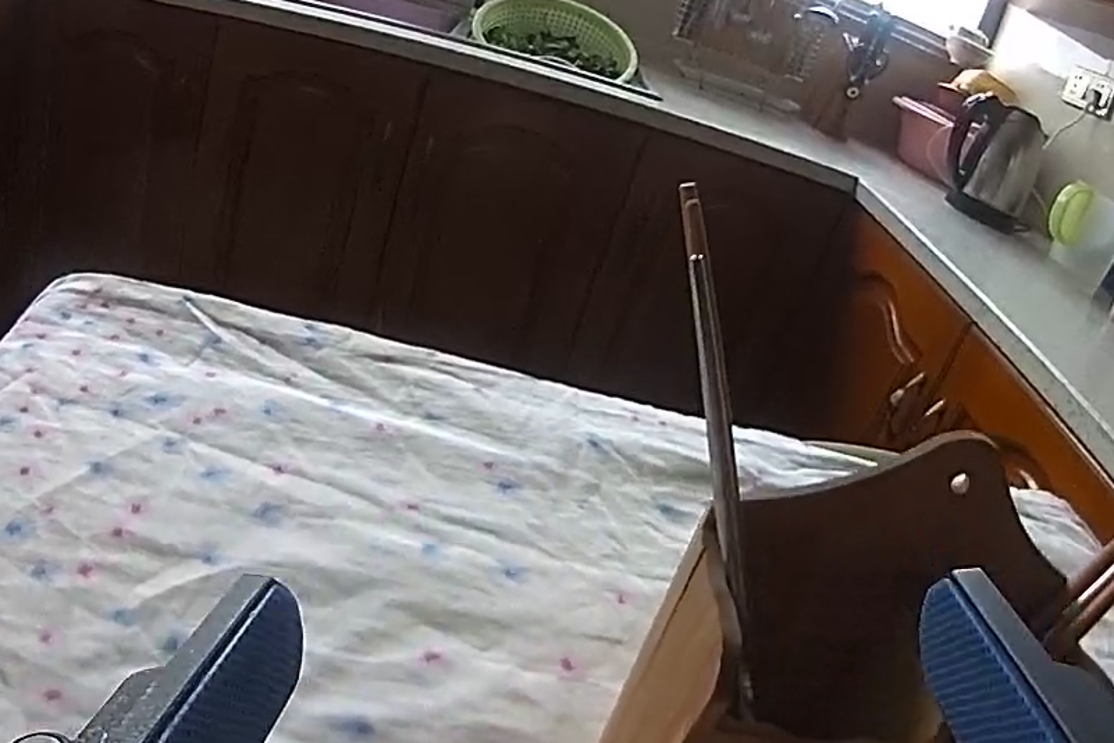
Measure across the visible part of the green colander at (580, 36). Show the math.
Real span ~ 30.7 cm
Endpoints: (477, 9), (636, 52)
Span in pixels = sqrt((636 - 477)**2 + (52 - 9)**2) = 165 px
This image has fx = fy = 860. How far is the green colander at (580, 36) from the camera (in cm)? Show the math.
Distance from the camera = focal length * real span / span in pixels = 860 * 30.7 / 165 = 160.0 cm
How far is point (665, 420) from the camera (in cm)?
56.2
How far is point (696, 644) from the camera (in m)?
0.225
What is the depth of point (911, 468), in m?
0.248
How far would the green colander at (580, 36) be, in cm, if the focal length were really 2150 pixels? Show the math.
Distance from the camera = focal length * real span / span in pixels = 2150 * 30.7 / 165 = 400.0 cm
